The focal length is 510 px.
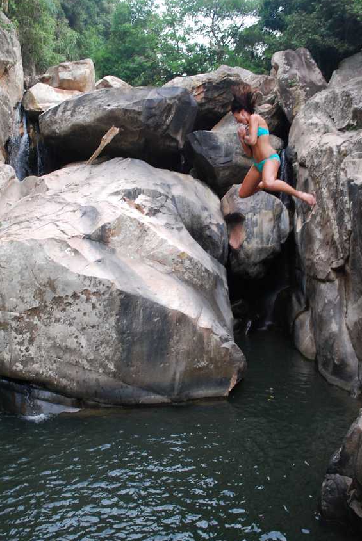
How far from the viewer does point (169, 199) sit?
11.3 meters

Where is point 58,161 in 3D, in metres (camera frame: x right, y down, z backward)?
(-3.48, -3.12, -14.28)

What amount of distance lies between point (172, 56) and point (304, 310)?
1837cm

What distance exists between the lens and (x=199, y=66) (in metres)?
25.8

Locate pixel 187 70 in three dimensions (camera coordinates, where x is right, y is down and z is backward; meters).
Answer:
(0.33, -10.38, -25.87)

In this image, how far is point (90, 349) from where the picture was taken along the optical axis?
870cm

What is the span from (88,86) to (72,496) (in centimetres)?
1682

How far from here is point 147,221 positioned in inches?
397

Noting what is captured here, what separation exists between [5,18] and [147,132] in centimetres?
747

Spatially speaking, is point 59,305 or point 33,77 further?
point 33,77

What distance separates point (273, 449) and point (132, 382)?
2.62 metres

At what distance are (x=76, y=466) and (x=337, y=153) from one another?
8268 mm

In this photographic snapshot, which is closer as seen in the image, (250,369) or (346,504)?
(346,504)

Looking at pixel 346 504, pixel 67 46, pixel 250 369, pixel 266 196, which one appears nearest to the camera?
pixel 346 504

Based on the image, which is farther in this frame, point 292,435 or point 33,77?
point 33,77

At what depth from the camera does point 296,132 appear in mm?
13887

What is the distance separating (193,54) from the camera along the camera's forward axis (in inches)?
1033

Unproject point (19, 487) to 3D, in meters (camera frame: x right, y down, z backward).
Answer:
(-2.00, 2.68, -6.39)

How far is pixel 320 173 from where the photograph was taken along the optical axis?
37.8ft

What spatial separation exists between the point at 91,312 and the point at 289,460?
3908mm

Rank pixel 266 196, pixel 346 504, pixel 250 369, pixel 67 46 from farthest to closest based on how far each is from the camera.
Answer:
pixel 67 46 > pixel 266 196 > pixel 250 369 > pixel 346 504

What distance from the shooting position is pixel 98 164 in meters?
12.8

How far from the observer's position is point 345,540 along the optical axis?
5369mm
